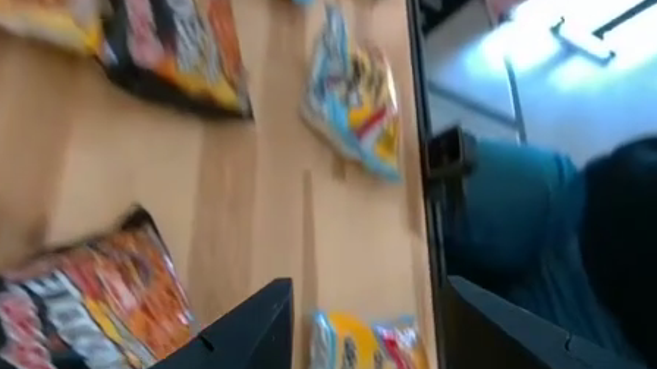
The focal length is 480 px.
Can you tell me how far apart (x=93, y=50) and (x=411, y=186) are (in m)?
0.313

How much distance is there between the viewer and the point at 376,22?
21.71 inches

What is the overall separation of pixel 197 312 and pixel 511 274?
0.583 meters

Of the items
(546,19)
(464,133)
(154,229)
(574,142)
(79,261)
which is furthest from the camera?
(546,19)

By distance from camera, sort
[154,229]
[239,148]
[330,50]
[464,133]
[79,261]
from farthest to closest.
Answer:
[464,133], [330,50], [239,148], [154,229], [79,261]

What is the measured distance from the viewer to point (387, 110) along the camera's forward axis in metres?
0.431

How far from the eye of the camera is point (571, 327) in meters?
0.672

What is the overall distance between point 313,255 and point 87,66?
0.217 meters

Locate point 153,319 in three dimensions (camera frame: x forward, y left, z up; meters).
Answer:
(0.267, 0.101, -0.078)

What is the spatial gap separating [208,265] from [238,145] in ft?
0.338

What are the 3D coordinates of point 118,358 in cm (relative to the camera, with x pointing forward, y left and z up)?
(24.3, 11.2, -9.2)

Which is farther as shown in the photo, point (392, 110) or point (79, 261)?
point (392, 110)

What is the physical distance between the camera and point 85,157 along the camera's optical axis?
0.310m

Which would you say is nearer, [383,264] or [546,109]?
[383,264]

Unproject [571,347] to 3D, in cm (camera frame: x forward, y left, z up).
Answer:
(6.9, -3.6, -2.4)

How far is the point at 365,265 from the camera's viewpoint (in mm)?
419

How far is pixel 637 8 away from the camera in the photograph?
2.868 m

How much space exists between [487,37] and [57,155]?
2.664 metres

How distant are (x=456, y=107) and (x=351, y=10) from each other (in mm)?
1782

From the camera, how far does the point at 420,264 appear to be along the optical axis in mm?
459

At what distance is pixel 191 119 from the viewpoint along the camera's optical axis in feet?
1.204

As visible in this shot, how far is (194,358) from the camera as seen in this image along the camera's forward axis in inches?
2.58

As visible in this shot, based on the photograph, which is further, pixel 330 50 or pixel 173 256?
pixel 330 50
